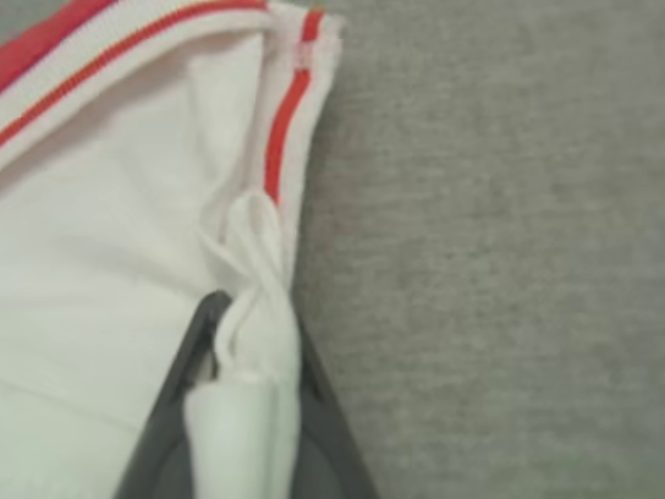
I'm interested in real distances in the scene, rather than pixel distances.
dist the spot at column 432, row 264 to the spot at column 626, row 180: 4 centimeters
the spot at column 561, row 268 depth: 10 centimeters
depth reading for the spot at column 598, row 22: 13 centimeters
depth of the spot at column 626, row 180: 11 centimeters
d(the spot at column 77, row 332, the spot at column 154, row 81): 5 centimeters
